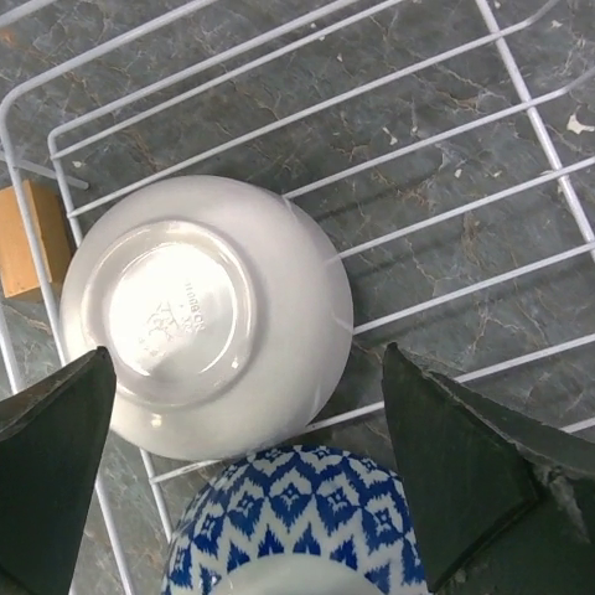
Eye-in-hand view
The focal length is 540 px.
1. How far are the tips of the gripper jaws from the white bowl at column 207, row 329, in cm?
Roughly 2.1cm.
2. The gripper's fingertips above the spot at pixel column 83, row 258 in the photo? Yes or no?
No.
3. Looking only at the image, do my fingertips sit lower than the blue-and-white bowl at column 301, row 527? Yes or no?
No.
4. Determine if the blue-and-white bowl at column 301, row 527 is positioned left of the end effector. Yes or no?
No.
